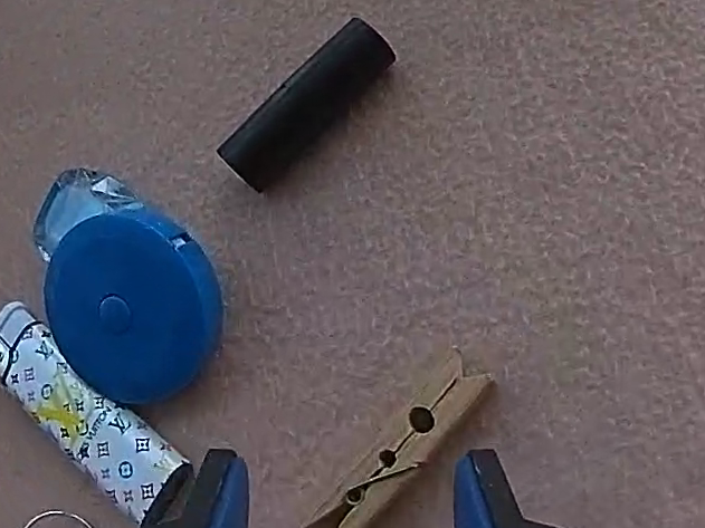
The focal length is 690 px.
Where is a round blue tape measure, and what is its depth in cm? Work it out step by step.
Pixel: (131, 288)
Edge pixels: (90, 217), (177, 391)
Apparent span = sqrt((177 - 90)**2 + (391 - 217)**2) = 195 px
Physical span ~ 4.9 cm
Distance = focal length * physical span / apparent span = 690 * 4.9 / 195 = 17.3 cm
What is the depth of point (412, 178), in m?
0.173
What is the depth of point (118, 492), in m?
0.168
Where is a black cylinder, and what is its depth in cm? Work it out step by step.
Pixel: (298, 112)
Edge pixels: (237, 173), (377, 34)
Apparent span = sqrt((377 - 237)**2 + (173 - 34)**2) = 197 px
Physical span ~ 5.1 cm
Distance = focal length * physical span / apparent span = 690 * 5.1 / 197 = 17.9 cm
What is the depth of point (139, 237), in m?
0.161
